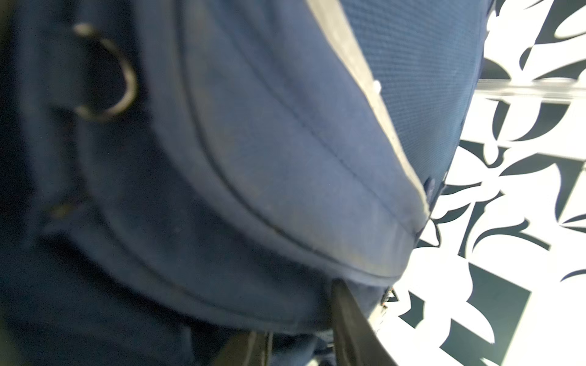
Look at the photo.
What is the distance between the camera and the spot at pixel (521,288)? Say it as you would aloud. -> Twenty-one inches.
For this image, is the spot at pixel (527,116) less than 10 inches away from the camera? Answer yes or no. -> No.
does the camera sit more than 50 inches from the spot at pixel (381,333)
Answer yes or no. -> No.
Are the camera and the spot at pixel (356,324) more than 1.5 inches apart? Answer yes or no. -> Yes.
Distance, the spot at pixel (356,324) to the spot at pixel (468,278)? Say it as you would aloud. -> Thirty inches.
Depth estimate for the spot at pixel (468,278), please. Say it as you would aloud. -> Twenty-four inches.
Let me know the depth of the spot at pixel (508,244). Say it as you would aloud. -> Twenty-two inches.
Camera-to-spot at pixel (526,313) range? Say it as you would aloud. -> Twenty-one inches.
